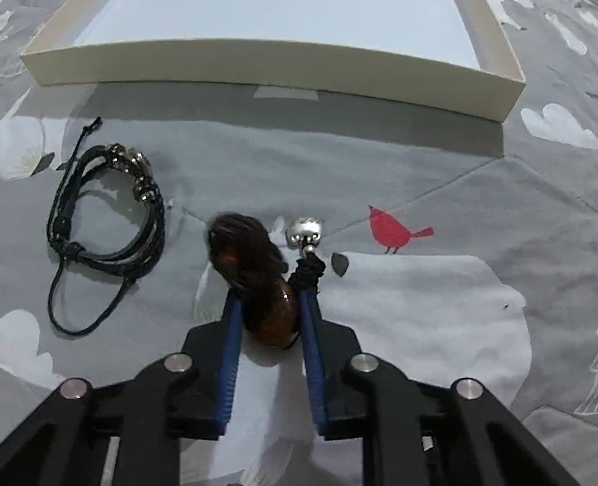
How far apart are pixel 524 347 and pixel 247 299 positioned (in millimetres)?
124

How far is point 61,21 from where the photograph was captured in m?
0.188

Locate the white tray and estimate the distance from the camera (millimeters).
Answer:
(268, 73), 172 millimeters

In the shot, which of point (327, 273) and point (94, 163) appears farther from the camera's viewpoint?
point (94, 163)

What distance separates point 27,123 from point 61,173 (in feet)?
0.234

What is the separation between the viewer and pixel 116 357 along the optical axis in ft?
0.420

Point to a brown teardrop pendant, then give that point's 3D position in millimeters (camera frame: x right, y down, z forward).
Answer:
[268,304], at (-10, 20, 113)

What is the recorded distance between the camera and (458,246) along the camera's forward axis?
147 mm

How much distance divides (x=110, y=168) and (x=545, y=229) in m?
0.232

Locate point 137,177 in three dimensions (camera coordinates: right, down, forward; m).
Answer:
(-0.075, -0.029, 0.148)

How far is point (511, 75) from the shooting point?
0.510 feet

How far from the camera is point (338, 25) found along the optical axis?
0.205 meters

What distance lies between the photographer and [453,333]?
0.435 ft

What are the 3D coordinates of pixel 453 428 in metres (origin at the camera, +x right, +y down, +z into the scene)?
(0.033, 0.040, 0.062)

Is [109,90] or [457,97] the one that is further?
[109,90]

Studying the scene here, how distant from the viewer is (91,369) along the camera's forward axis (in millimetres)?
125

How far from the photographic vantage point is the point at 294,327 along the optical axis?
0.384 feet

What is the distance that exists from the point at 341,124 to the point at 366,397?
13.8 centimetres

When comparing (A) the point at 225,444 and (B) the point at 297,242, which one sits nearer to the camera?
(A) the point at 225,444
